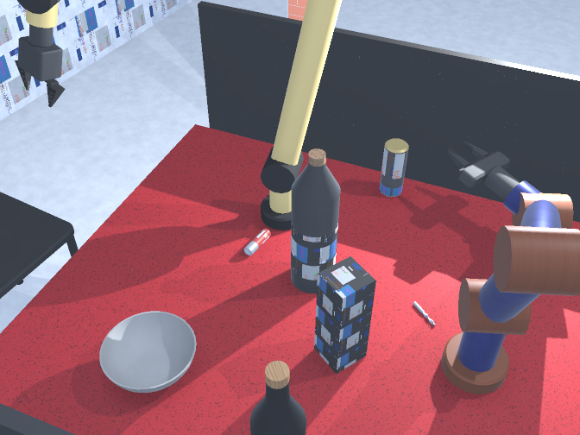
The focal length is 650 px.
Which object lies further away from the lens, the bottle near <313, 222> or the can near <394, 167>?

the can

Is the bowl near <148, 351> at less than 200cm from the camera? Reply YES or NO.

YES

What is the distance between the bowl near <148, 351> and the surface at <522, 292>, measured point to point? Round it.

68cm

